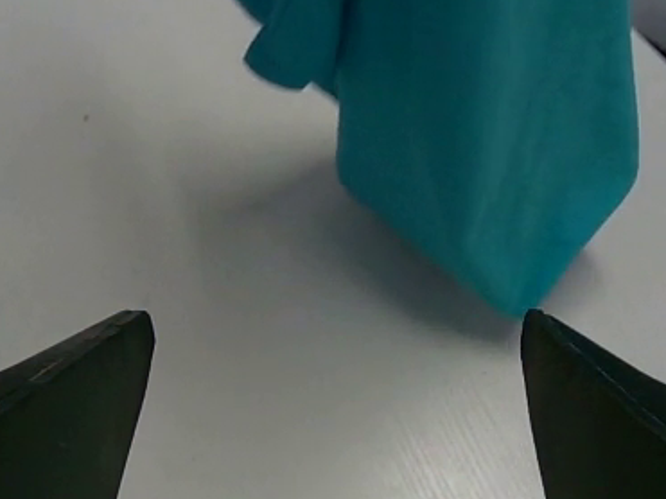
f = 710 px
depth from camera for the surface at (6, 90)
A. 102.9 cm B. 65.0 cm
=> B
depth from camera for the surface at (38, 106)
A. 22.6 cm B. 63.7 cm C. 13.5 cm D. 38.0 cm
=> B
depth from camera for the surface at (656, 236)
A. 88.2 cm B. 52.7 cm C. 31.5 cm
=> B
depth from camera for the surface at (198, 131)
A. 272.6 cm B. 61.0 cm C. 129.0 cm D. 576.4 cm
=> B
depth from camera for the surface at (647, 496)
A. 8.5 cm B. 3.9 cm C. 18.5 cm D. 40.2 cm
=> A
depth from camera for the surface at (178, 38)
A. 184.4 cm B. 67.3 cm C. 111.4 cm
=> B
